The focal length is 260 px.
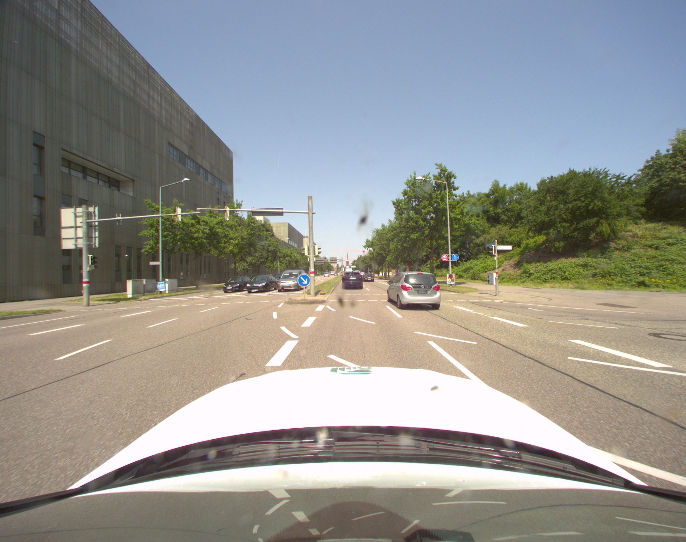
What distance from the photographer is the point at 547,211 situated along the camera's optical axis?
2468cm

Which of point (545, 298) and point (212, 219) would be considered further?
point (212, 219)

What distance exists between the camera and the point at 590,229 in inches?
885

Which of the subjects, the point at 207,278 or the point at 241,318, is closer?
the point at 241,318

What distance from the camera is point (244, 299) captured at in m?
15.5

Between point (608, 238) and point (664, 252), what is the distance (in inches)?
153

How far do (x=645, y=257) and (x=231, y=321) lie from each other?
29935mm

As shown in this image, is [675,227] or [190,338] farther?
[675,227]

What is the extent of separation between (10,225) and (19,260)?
2.43 m

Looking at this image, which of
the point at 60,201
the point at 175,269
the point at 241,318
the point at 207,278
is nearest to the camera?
the point at 241,318

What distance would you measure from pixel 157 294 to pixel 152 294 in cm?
45

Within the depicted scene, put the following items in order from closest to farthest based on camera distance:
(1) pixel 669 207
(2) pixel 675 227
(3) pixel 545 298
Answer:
(3) pixel 545 298
(2) pixel 675 227
(1) pixel 669 207

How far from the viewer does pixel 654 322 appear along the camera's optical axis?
7.71 metres

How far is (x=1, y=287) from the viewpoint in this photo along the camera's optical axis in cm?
1736

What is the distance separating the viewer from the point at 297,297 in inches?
605

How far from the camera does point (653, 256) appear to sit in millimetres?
20161

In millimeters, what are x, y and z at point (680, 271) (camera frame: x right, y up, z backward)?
(22694, -131, -17511)

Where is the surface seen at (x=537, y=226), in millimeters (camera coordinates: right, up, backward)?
(18739, 4224, -25309)

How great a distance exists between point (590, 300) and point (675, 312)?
3328mm

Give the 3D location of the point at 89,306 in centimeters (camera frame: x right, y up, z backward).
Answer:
(-1600, -227, -1588)

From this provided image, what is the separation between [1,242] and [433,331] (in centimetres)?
2816

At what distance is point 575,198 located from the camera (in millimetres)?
23256

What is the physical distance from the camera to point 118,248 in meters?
26.2
